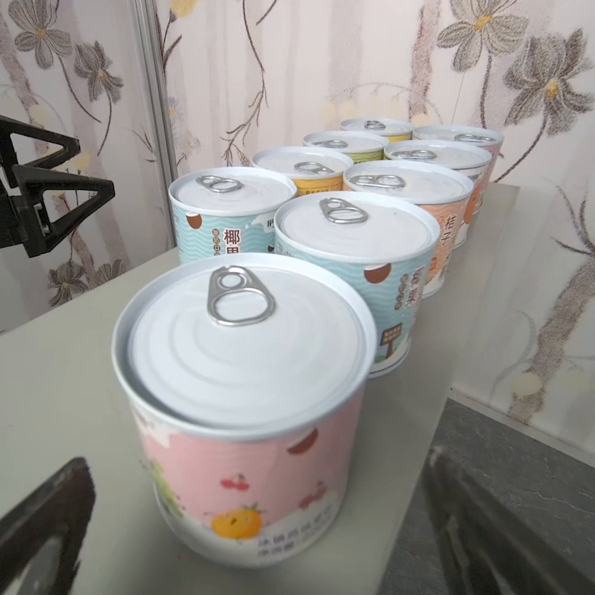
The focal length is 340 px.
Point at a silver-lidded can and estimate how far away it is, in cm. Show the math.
Pixel: (362, 145)
Opposite edges: (304, 144), (383, 149)
Apparent size = √((383 - 304)² + (149 - 144)²) = 79 px
Real size ≈ 6.6 cm
Distance from the camera = focal length × real size / apparent size = 340 × 6.6 / 79 = 28.4 cm
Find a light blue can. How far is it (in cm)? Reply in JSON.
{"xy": [226, 201], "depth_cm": 18.8}
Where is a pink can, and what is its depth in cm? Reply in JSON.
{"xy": [246, 337], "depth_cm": 9.7}
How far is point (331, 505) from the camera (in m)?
0.103
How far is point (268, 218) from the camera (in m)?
0.176
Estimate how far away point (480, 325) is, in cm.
55.3
